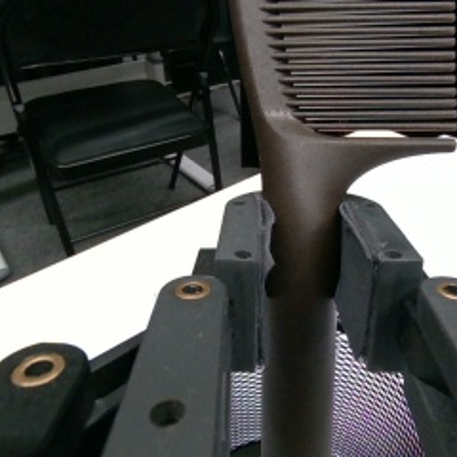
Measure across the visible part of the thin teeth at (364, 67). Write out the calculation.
Actual size ≈ 4.3 cm
Edges: (277, 67), (454, 67)
Apparent size = 454 − 277 = 177 px
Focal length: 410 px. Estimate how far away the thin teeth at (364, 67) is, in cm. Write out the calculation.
Depth = focal length × actual size ÷ apparent size = 410 × 4.3 ÷ 177 = 10.0 cm
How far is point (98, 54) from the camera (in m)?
0.861
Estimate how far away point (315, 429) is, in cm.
11.3
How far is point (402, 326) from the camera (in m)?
0.081
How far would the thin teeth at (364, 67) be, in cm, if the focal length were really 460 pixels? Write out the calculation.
Depth = focal length × actual size ÷ apparent size = 460 × 4.3 ÷ 177 = 11.2 cm
